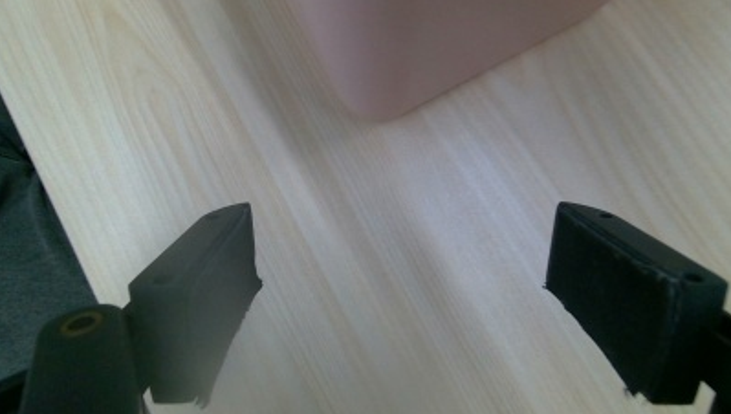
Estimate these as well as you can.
Prompt: Roughly how far is pixel 385,81 from pixel 308,158 in the actual scene?
(A) 0.063 metres
(B) 0.126 metres
(C) 0.031 metres
Response: A

Prompt: How far off is pixel 532,277 from whoever took this picture?
(A) 0.076 metres
(B) 0.188 metres
(C) 0.296 metres
(D) 0.120 metres
Response: B

Prompt: which one is more distant pixel 695,341 or pixel 501,350
(A) pixel 695,341
(B) pixel 501,350
Response: B

Prompt: How far back from the lens is pixel 693,220?
(A) 0.278 metres
(B) 0.184 metres
Response: B

Prompt: I'd like the distance from the camera to pixel 460,141.
(A) 0.194 metres
(B) 1.765 metres
(C) 0.405 metres
(D) 0.845 metres
Response: A

Prompt: Compute the depth of pixel 385,81 in camera coordinates.
(A) 0.241 metres
(B) 0.154 metres
Response: B

Prompt: What's the depth to pixel 308,158?
(A) 0.199 metres
(B) 0.121 metres
Response: A

